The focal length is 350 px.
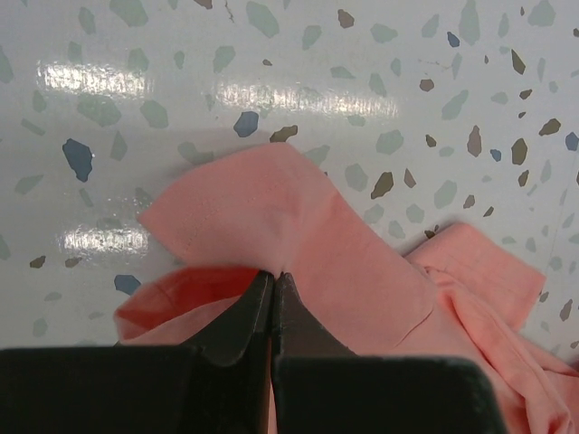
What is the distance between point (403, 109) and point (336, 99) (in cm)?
4.5

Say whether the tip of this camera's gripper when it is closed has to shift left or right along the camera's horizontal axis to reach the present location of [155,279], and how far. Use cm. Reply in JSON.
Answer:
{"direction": "left", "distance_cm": 7.3}

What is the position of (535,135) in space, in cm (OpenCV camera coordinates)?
(17.4, -6.1, 25.3)

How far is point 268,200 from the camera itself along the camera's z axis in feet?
0.597

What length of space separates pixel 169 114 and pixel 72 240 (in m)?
0.085

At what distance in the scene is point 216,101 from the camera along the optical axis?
19.1 centimetres

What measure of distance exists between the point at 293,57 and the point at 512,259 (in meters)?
0.219

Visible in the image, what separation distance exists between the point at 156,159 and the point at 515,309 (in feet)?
0.941

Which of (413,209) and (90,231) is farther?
(413,209)

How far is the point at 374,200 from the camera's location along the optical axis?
23.0cm

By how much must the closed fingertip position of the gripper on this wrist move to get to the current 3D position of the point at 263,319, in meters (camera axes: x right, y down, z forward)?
(0.000, 0.002, -0.055)

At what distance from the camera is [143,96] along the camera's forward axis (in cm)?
18.1

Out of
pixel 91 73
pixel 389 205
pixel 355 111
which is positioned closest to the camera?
pixel 91 73

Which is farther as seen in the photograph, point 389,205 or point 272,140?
point 389,205

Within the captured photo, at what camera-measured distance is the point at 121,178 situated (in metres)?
0.187

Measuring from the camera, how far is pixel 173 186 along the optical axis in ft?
0.579

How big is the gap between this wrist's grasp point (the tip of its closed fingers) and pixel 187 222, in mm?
58

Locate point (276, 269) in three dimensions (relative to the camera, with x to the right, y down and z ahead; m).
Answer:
(-0.008, 0.021, 0.150)

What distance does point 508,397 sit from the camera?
28.6cm

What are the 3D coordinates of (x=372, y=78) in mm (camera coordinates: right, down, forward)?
(46, -85, 211)

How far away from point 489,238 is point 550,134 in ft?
0.287

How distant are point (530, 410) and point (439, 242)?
17.2 cm

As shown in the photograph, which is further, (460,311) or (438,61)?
(460,311)

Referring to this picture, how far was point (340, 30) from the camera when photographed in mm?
199

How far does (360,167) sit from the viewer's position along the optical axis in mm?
223

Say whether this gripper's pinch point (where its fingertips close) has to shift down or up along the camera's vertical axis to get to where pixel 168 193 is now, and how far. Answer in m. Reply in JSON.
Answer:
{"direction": "up", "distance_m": 0.037}

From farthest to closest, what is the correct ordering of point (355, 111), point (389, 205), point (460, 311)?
1. point (460, 311)
2. point (389, 205)
3. point (355, 111)
